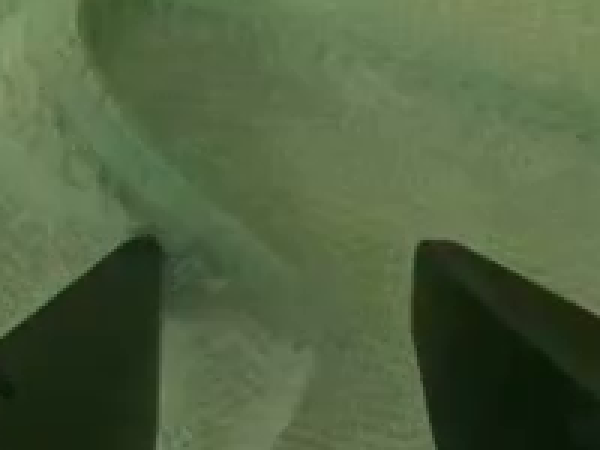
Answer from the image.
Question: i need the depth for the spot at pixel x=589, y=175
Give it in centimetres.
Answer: Roughly 12.6 centimetres from the viewpoint.

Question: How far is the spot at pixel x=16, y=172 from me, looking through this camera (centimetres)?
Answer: 11.5 centimetres.

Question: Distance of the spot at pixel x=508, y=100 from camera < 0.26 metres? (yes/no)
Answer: yes

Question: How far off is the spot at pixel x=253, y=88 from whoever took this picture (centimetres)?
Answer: It's 12.0 centimetres away.

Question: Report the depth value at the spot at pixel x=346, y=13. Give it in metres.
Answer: About 0.120 metres.

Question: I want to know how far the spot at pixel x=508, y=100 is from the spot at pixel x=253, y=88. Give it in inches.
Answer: Just about 1.2 inches.

